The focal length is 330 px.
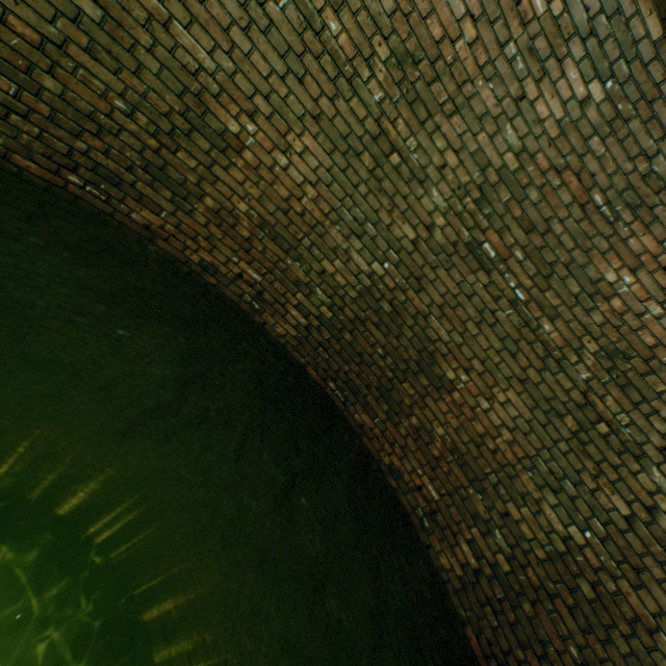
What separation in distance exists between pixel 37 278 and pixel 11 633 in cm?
568

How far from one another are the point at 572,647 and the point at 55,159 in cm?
579

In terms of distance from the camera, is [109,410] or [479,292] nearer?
[479,292]

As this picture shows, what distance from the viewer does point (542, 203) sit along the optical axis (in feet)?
9.74

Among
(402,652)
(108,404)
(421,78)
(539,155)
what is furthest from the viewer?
(108,404)

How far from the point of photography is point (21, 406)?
14.2 feet

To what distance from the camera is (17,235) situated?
2.86 meters

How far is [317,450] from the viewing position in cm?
423

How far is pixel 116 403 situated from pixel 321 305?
10.3 feet

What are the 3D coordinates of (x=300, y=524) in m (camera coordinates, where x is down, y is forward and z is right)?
(2.56, 4.44, -0.44)

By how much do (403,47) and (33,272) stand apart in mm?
3762

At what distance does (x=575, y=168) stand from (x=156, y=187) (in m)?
3.59

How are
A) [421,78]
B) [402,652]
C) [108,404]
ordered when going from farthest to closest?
[108,404]
[402,652]
[421,78]

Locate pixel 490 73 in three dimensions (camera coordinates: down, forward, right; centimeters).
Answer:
(-205, 262, 124)

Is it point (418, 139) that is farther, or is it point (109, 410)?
point (109, 410)

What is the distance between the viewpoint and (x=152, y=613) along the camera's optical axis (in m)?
5.71

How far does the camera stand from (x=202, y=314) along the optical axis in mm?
3748

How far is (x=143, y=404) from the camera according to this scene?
448cm

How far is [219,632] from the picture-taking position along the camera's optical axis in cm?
498

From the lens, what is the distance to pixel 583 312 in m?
3.08

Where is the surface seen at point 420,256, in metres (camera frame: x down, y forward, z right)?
(-0.76, 3.31, 0.87)

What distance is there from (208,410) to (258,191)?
9.51 feet

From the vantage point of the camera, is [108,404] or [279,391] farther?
[108,404]
